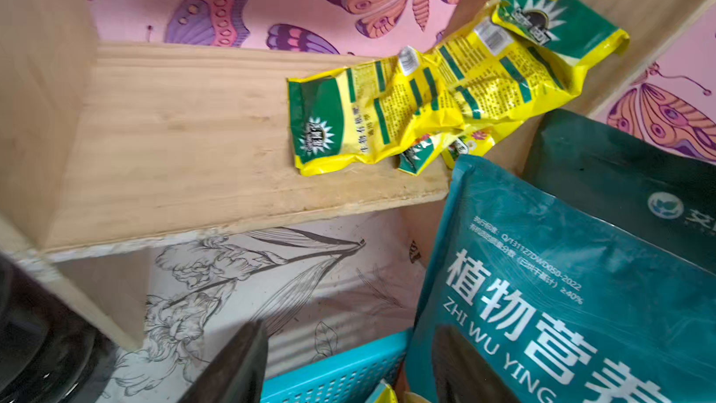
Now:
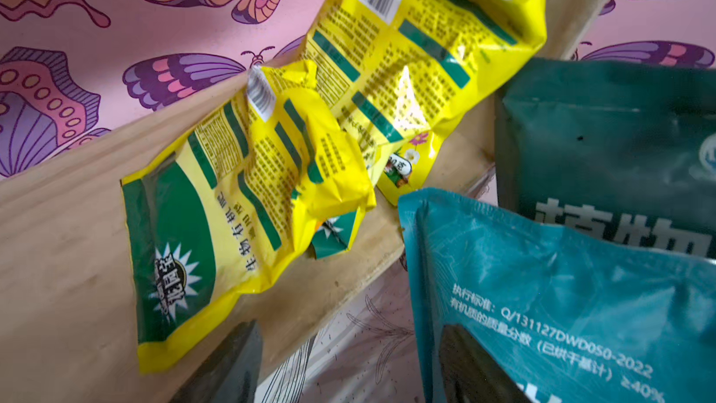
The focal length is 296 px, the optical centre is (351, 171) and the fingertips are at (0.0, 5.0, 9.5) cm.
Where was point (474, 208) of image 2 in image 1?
[505, 177]
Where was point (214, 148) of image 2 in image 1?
[360, 81]
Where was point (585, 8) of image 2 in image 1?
[607, 90]
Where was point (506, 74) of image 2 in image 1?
[552, 105]
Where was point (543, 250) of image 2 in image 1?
[538, 211]
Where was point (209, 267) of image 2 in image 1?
[338, 140]
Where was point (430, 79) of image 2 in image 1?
[509, 90]
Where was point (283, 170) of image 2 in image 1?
[406, 104]
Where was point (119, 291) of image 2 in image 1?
[279, 130]
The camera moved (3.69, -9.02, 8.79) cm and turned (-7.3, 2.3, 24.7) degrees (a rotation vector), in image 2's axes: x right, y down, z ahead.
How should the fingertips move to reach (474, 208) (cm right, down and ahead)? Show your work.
In image 1: (505, 177)
Lens distortion: small
Without the rotation = (505, 177) rotated by (7.3, -2.3, -24.7) degrees = (474, 78)
Parallax in y = 78 − 208 = -130 px
Pixels from centre = 78 − 171 = -93 px
Depth = (focal length × move down − pixels from centre × move ahead) / parallax = (296 × (-9.02) − (-93) × 8.79) / (-130) = (-2669.92 − (-817.47)) / (-130) = -1852.45 / (-130) = 14.2 cm
Right of the camera = (x − centre x) × depth / focal length = (474 − 351) × 14.2 / 296 = 5.9 cm
Down from the camera = (y − centre y) × depth / focal length = (208 − 171) × 14.2 / 296 = 1.8 cm
From the fingertips = (right, down, depth) − fingertips = (5.9, 1.8, 14.2) − (0.0, 5.0, 9.5) = (5.9, -3.2, 4.7) cm
Would closing now pinch that exact spot? no
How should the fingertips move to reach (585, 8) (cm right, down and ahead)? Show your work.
In image 1: (607, 90)
Lens distortion: small
Without the rotation = (607, 90) rotated by (7.3, -2.3, -24.7) degrees = (537, -51)
Parallax in y = -51 − 8 = -59 px
Pixels from centre = -51 − 171 = -222 px
Depth = (focal length × move down − pixels from centre × move ahead) / parallax = (296 × (-9.02) − (-222) × 8.79) / (-59) = (-2669.92 − (-1951.38)) / (-59) = -718.54 / (-59) = 12.2 cm
Right of the camera ≈ 9.7 cm
Down from the camera ≈ -6.3 cm
From the fingertips = (right, down, depth) − fingertips = (9.7, -6.3, 12.2) − (0.0, 5.0, 9.5) = (9.7, -11.3, 2.7) cm
Would closing now pinch that exact spot? no
